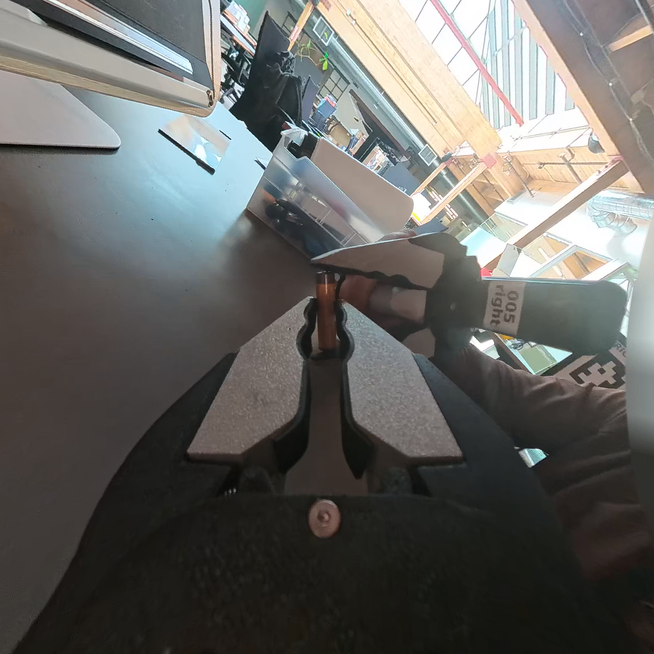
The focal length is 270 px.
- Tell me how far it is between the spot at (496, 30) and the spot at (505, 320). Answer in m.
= 6.695
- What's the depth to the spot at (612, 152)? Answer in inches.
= 131.8
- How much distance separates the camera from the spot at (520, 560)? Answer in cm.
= 4.6
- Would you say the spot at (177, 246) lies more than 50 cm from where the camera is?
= no
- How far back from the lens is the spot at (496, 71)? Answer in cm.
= 478.6
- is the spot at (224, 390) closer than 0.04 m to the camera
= no
